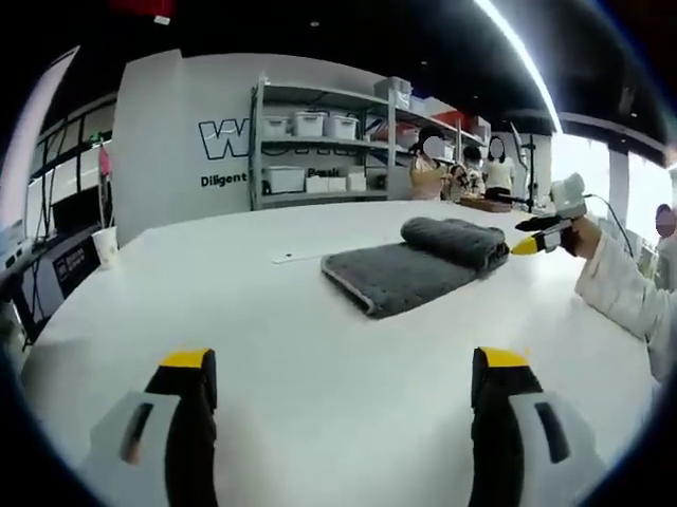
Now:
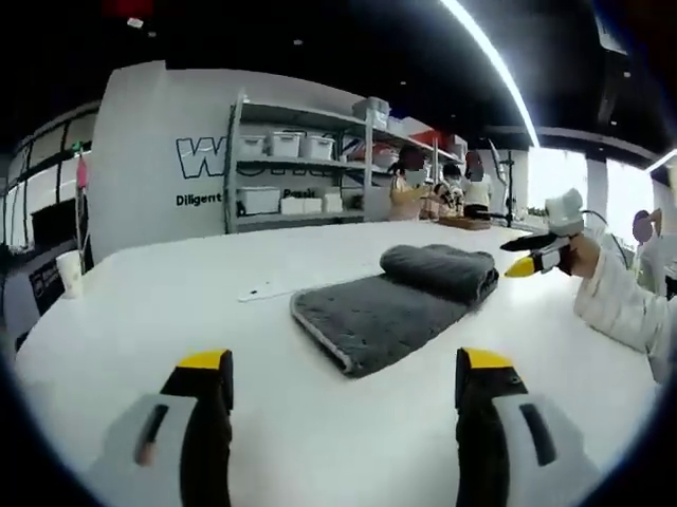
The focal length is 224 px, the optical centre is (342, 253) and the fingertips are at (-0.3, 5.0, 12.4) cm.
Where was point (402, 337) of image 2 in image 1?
[417, 291]
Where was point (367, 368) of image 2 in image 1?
[387, 310]
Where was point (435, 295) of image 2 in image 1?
[448, 261]
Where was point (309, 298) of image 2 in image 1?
[338, 258]
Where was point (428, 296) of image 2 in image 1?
[442, 261]
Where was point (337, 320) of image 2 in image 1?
[362, 275]
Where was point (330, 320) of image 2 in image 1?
[356, 274]
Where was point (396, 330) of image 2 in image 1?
[412, 285]
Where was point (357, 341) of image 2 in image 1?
[378, 291]
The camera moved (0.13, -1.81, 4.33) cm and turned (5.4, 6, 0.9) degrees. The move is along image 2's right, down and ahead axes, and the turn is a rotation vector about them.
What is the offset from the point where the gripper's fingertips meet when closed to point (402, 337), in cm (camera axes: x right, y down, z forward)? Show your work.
In image 1: (417, 291)
Lens distortion: too large to triangulate
Depth ≈ 19.9 cm
Right of the camera ≈ 5.8 cm
Down from the camera ≈ 8.1 cm
Offset = (right, down, depth) - fingertips = (5.8, 8.1, 19.9) - (-0.3, 5.0, 12.4) = (6.1, 3.1, 7.5) cm
Between the fingers? no
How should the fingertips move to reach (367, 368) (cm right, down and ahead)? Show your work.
In image 1: (387, 310)
Lens distortion: too large to triangulate
Depth ≈ 17.0 cm
Right of the camera ≈ 2.1 cm
Down from the camera ≈ 9.7 cm
Offset = (right, down, depth) - fingertips = (2.1, 9.7, 17.0) - (-0.3, 5.0, 12.4) = (2.4, 4.7, 4.6) cm
Between the fingers? no
